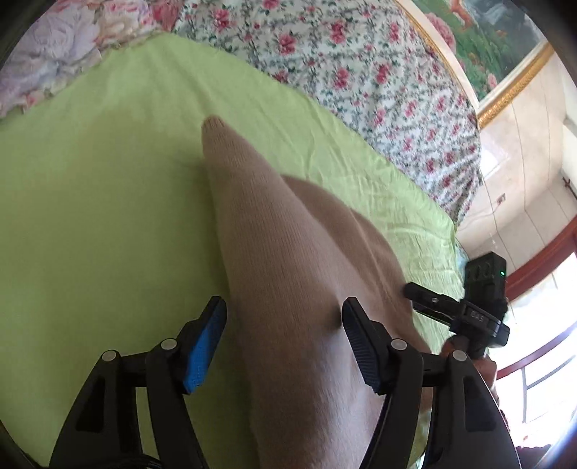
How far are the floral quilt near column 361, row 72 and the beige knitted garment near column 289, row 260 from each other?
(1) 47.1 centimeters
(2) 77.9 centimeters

(1)

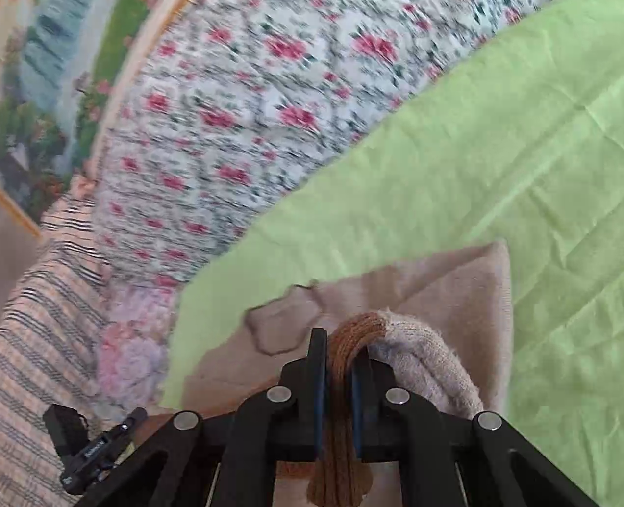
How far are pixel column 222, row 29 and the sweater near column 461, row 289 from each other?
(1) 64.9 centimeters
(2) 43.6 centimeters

(2)

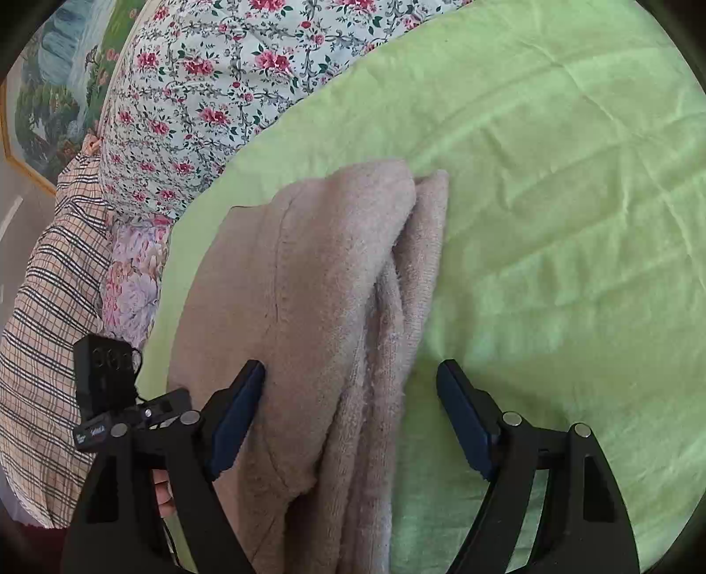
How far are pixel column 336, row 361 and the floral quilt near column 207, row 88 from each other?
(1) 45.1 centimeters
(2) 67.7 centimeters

(1)

